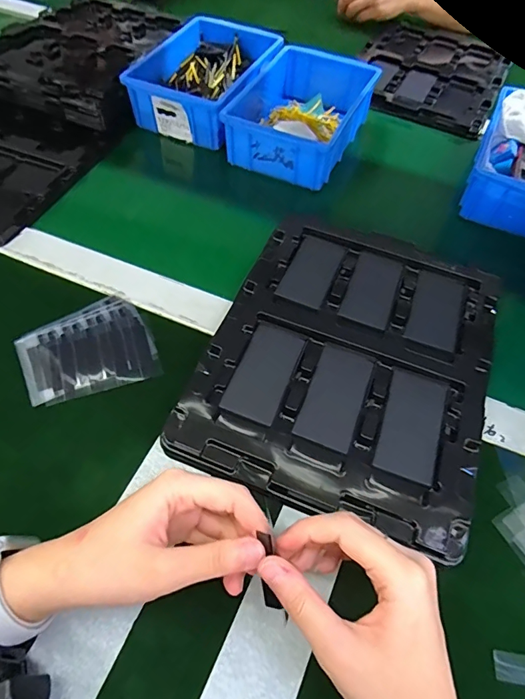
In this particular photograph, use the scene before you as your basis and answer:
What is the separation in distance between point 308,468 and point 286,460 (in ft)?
0.055

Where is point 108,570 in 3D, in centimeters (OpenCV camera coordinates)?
(-7.9, 11.3, 22.4)

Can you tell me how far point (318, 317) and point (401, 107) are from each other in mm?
436

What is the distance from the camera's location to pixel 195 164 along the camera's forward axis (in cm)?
60.0

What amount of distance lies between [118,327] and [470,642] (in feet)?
1.185

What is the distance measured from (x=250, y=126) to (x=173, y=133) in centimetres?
13.1

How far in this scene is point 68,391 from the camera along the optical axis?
1.206ft

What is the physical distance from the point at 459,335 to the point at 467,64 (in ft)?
1.943

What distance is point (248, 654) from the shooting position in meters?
0.273

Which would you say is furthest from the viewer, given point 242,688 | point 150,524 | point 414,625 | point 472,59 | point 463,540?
point 472,59

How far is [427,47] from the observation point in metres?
0.751

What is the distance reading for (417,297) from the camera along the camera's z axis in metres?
0.406

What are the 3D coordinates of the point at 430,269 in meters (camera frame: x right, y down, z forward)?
(0.165, -0.079, 0.429)

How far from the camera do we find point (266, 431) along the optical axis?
1.079 feet

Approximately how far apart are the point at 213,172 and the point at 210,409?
0.393 meters

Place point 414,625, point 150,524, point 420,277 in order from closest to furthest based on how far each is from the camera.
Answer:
point 414,625
point 150,524
point 420,277

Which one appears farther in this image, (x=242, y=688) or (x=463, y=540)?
(x=463, y=540)

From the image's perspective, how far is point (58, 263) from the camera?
0.446 metres

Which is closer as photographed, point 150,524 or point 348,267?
point 150,524

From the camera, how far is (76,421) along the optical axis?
0.356 meters

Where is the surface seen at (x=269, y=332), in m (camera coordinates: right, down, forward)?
(0.006, -0.015, 0.375)

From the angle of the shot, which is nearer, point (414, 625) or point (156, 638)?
point (414, 625)

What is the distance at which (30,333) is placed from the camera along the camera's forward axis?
396mm
